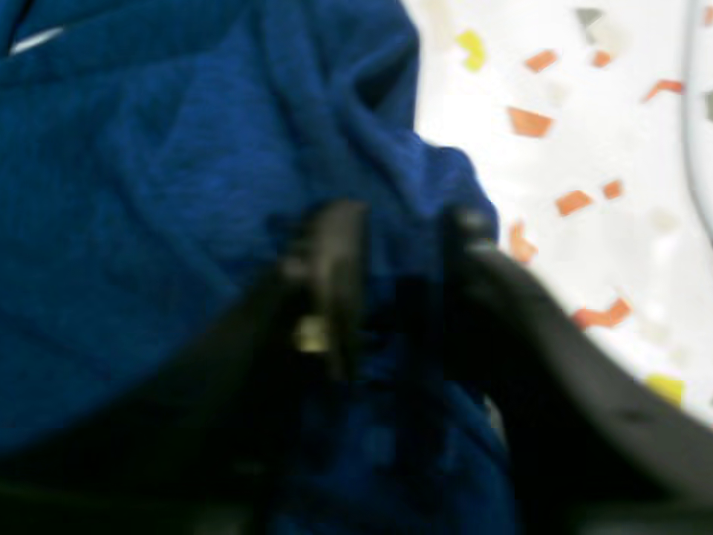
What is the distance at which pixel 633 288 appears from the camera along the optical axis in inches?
4.40

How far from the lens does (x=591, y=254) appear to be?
0.114m

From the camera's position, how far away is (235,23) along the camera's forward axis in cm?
12.3

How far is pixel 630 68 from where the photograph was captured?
110 millimetres

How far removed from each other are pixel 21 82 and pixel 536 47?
15.7 centimetres

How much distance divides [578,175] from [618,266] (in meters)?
0.029

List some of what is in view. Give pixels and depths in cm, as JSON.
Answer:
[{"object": "t-shirt", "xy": [105, 186], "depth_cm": 12.9}, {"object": "counter", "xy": [589, 148], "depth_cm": 11.3}]

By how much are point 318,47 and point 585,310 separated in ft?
0.354

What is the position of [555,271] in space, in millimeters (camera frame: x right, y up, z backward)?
(59, -1, -116)

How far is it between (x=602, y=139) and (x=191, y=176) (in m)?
0.120

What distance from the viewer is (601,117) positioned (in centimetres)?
11.2

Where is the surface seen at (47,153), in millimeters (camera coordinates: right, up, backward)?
(-93, 35, -132)

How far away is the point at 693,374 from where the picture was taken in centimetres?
10.9

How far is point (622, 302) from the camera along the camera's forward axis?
0.112 meters

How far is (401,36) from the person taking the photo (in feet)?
0.380
